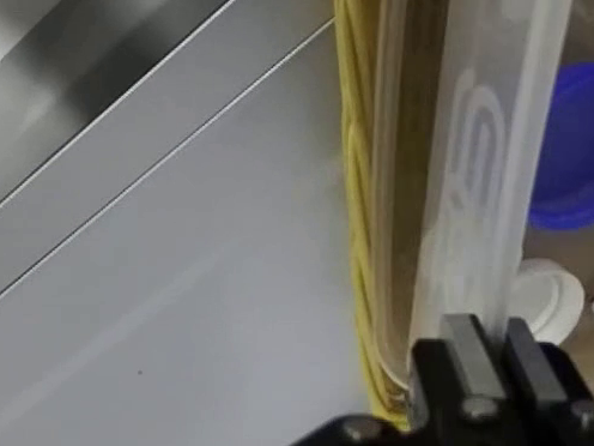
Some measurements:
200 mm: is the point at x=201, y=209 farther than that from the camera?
yes

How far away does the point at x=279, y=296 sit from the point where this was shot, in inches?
12.0

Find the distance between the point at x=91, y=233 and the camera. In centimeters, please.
28.3

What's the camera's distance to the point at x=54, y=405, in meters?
0.324

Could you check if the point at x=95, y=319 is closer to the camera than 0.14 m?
no

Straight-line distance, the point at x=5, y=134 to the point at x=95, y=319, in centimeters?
9.7

